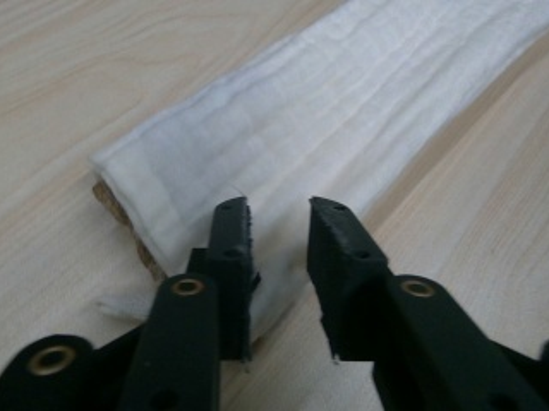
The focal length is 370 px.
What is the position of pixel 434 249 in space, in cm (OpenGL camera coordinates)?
(5.6, -1.6, -13.6)

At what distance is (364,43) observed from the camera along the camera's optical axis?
0.175 meters

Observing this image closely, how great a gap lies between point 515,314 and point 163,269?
0.384 feet

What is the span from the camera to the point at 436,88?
17.1 centimetres

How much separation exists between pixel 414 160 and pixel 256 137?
0.212ft

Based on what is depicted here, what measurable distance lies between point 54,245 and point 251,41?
4.63 inches

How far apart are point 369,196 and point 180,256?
77 mm

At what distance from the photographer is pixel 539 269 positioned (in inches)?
5.49

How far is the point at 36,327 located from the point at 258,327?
0.214 ft

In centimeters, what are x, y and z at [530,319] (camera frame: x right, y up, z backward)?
(8.6, -3.8, -13.1)

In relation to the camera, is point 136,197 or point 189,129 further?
point 189,129

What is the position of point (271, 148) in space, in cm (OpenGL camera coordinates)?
(-0.1, 2.1, -13.5)

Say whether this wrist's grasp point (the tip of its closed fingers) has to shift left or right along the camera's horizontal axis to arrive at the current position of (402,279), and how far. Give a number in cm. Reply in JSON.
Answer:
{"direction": "right", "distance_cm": 2.4}

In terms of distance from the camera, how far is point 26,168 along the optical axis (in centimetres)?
12.4

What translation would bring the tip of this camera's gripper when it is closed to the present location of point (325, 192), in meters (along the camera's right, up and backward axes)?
(0.016, 0.012, -0.019)

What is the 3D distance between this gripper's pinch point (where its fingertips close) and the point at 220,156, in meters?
0.030

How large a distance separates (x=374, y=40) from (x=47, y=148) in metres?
0.149

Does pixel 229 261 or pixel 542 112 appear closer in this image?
pixel 229 261

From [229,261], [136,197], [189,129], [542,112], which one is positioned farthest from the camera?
[542,112]

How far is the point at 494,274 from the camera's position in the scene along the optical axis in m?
0.136

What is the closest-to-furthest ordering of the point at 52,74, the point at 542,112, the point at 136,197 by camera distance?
1. the point at 136,197
2. the point at 52,74
3. the point at 542,112

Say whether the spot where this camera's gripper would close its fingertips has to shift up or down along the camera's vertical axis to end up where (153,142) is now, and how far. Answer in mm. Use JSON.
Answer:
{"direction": "up", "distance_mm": 26}

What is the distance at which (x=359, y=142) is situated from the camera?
0.495ft

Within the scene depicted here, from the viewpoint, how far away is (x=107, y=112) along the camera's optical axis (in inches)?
5.46

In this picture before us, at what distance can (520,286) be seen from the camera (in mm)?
135

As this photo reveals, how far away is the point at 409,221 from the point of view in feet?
0.456

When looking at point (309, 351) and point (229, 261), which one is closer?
point (229, 261)
